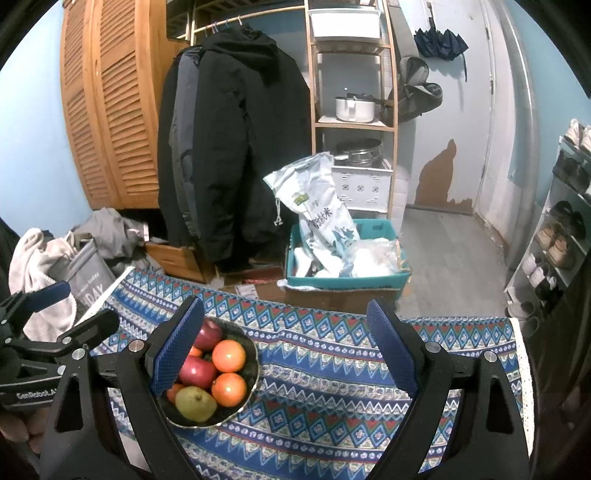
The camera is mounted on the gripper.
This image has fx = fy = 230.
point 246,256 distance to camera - 100.5 centimeters
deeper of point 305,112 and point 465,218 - point 465,218
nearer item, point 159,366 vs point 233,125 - point 159,366
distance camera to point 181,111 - 54.9 centimeters
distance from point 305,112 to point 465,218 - 153.1 centimeters
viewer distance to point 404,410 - 28.0 centimeters
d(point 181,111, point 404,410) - 90.2 centimeters
